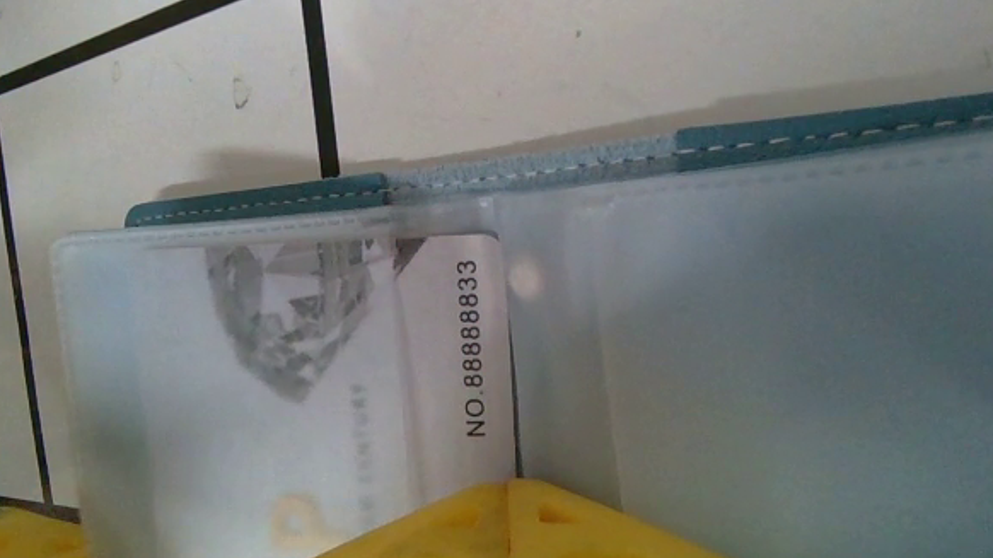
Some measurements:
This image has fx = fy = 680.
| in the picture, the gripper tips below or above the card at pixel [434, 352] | Below. |
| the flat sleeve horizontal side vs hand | Right. |
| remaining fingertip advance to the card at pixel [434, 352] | 0.8 centimeters. |
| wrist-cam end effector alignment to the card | Left 1.0 centimeters and up 2.3 centimeters. |
